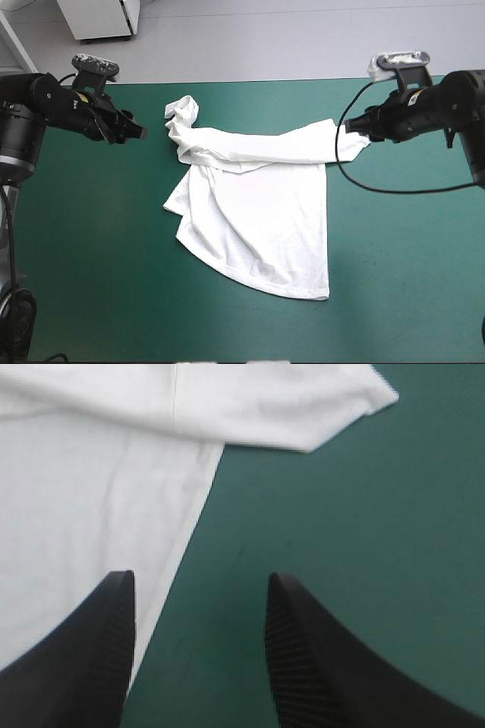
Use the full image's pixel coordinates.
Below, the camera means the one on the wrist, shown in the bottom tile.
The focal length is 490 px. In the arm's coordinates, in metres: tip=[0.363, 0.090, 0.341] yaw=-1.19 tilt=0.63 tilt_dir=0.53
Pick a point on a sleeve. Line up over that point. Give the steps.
Sleeve: pixel (275, 375)
Going straight down, the gripper lands at: (228, 608)
Offset right in the picture ≈ 0.038 m
Offset up in the picture ≈ 0.186 m
Picture right, in the arm's axes = (cos(yaw), sin(yaw)) = (cos(-1.19), sin(-1.19)) = (0.372, -0.928)
Picture up, in the arm's axes = (-sin(yaw), cos(yaw)) = (0.928, 0.372)
Move = offset right · picture right + offset up · picture up = 0.038 · (0.372, -0.928) + 0.186 · (0.928, 0.372) = (0.187, 0.034) m
New position = tip + move = (0.363, 0.090) + (0.187, 0.034) = (0.550, 0.124) m
Length of the move = √(0.187² + 0.034²) = 0.190 m
Lined up already (within 0.02 m)? 0.190 ≥ 0.02, so no
